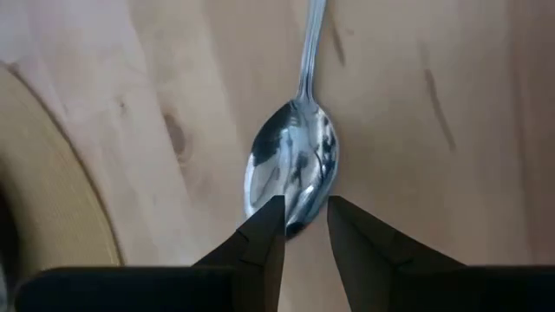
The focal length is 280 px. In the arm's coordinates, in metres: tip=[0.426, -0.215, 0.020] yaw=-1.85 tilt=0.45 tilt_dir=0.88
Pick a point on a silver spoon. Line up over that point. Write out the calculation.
Silver spoon: pixel (295, 174)
Going straight down, the gripper lands at: (313, 200)
Offset right in the picture ~ -0.008 m
Offset up in the picture ~ 0.010 m
Picture right, in the arm's axes = (cos(yaw), sin(yaw)) = (cos(-1.85), sin(-1.85)) = (-0.276, -0.961)
Picture up, in the arm's axes = (-sin(yaw), cos(yaw)) = (0.961, -0.276)
Move = offset right * picture right + offset up * picture up = -0.008 * (-0.276, -0.961) + 0.010 * (0.961, -0.276) = (0.012, 0.005) m
New position = tip + move = (0.426, -0.215) + (0.012, 0.005) = (0.438, -0.210) m
Length of the move = sqrt(0.012**2 + 0.005**2) = 0.013 m
Lined up to begin with (within 0.02 m)? 0.013 < 0.02, so yes
